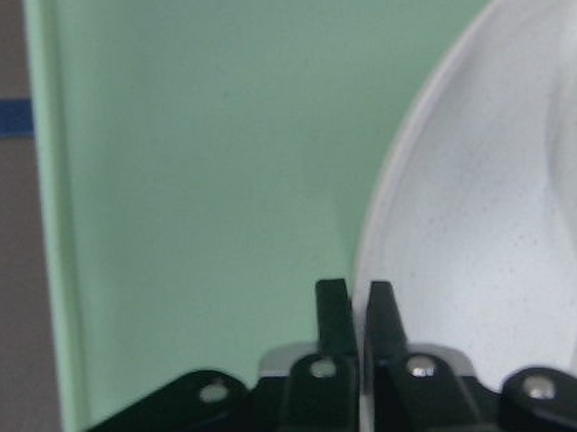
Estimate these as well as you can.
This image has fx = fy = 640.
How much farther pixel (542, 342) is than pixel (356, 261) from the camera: 43 millimetres.
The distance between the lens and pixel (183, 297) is 193 millimetres.
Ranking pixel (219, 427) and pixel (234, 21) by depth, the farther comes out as pixel (234, 21).
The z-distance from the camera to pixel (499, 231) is 199 millimetres.
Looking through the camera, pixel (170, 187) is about 184 millimetres away.
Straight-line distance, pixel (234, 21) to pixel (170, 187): 51 millimetres.
